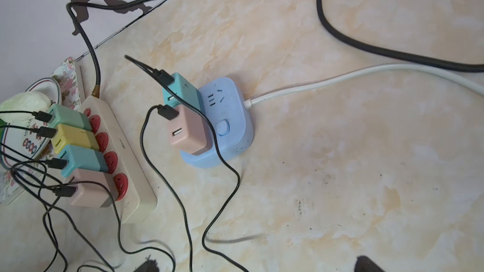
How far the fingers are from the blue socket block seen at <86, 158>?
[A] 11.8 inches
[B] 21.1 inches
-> A
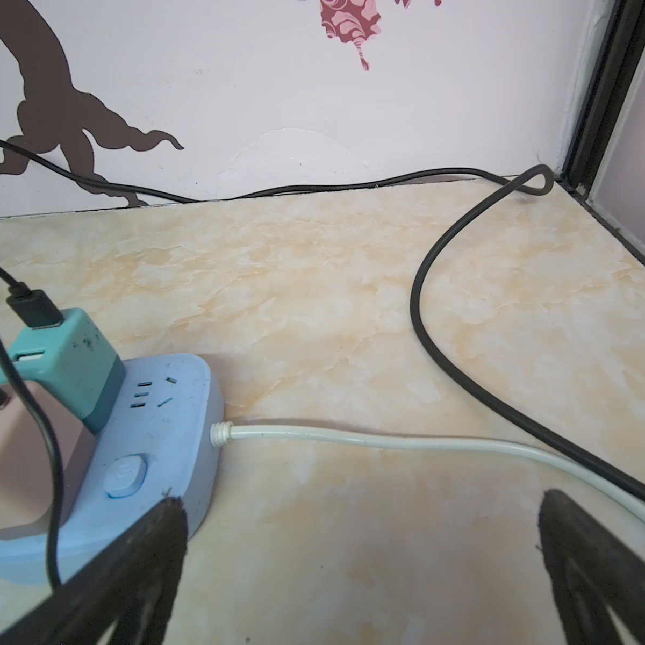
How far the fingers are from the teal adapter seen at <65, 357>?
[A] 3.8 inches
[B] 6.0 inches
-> B
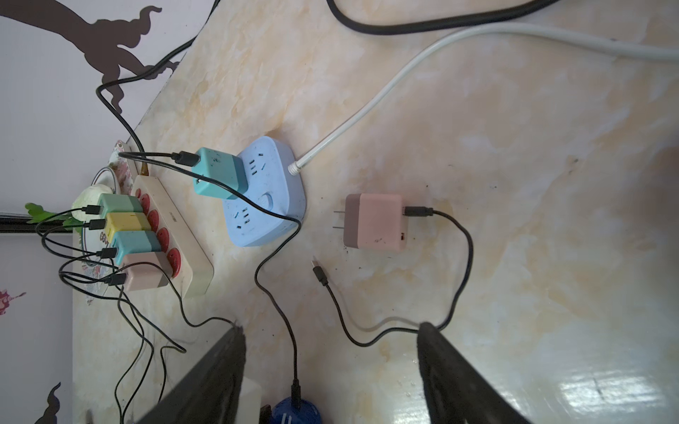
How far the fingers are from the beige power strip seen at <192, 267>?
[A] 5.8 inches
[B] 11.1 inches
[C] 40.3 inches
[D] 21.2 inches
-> B
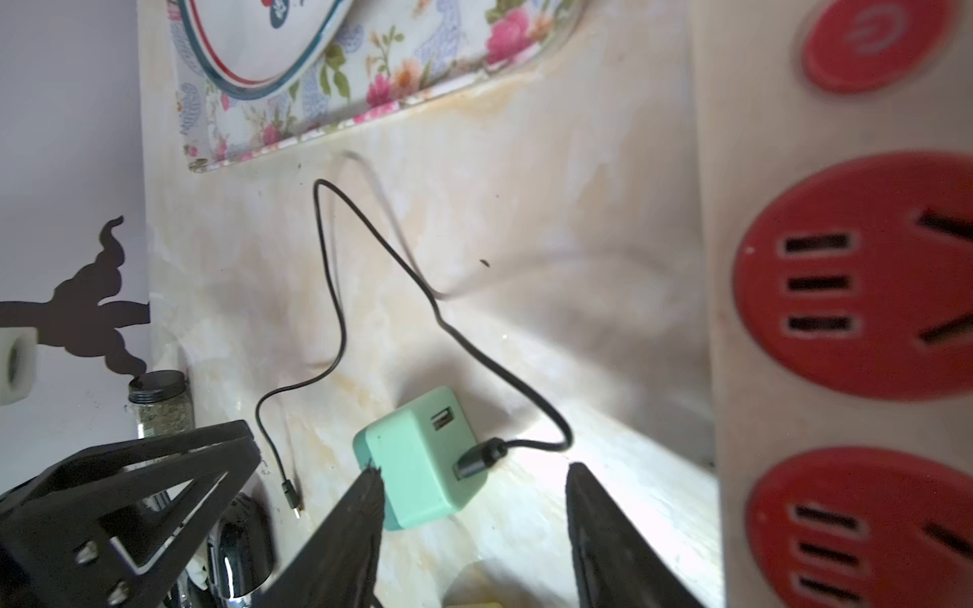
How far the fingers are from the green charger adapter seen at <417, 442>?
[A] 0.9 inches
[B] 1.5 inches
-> B
